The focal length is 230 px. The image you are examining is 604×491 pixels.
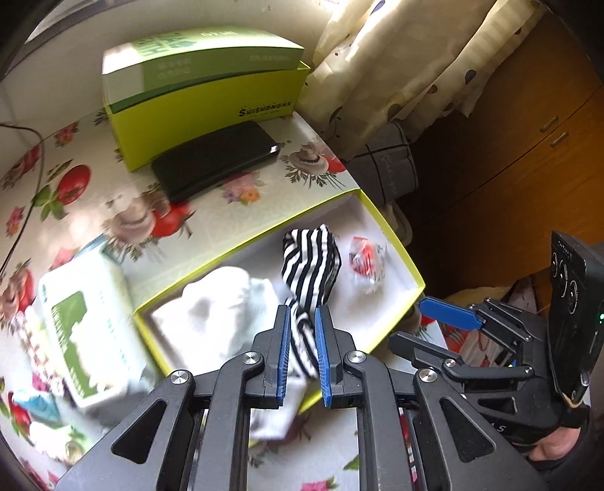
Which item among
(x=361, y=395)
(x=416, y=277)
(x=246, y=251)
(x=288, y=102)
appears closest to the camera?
(x=361, y=395)

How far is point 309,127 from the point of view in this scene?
341 millimetres

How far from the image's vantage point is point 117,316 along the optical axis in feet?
0.434

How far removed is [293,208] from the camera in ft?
0.919

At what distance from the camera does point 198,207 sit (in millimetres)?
242

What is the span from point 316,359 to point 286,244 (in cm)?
11.5

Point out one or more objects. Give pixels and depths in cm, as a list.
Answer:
- striped sock (309, 264): 21.8 cm

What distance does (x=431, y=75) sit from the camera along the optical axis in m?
0.275

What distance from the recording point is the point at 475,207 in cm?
69.2

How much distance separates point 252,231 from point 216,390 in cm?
20.6

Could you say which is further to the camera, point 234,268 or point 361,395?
point 234,268

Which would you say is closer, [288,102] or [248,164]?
[248,164]

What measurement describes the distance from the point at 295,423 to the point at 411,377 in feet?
0.612

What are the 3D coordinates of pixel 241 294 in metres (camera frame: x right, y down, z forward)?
(-0.047, 0.032, 0.179)

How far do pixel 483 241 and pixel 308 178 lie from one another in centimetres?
82.8

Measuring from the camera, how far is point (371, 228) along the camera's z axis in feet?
0.955

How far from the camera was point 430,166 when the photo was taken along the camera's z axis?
759 millimetres

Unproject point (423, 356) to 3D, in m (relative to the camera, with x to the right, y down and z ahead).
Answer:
(0.079, 0.066, 0.123)
